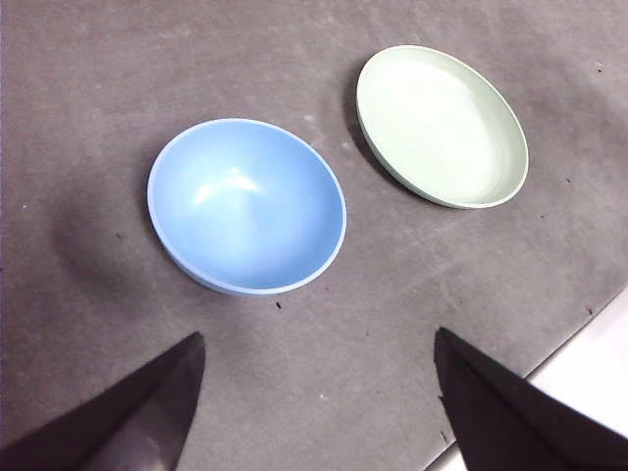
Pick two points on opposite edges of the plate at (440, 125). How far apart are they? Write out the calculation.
Physical size ≈ 19.9 cm
Edges: (365, 64), (516, 193)
Apparent size = sqrt((516 - 365)^2 + (193 - 64)^2) = 199 px
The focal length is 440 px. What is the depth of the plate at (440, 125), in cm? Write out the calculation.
Depth = focal length * physical size / apparent size = 440 * 19.9 / 199 = 44.0 cm
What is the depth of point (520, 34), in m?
0.633
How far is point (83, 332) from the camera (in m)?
0.283
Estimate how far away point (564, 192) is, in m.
0.518
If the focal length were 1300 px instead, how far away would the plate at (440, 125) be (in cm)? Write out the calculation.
Depth = focal length * physical size / apparent size = 1300 * 19.9 / 199 = 130.0 cm
